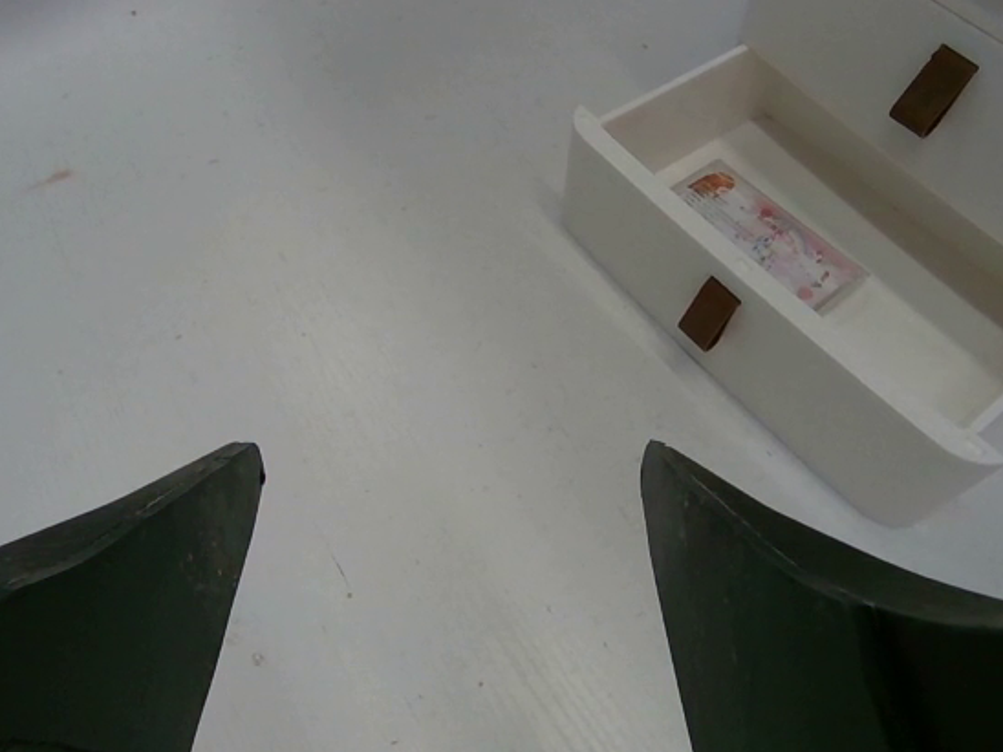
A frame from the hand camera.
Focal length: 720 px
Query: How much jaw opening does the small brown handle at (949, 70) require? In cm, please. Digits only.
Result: 2.1
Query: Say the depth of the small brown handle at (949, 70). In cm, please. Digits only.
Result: 32.3
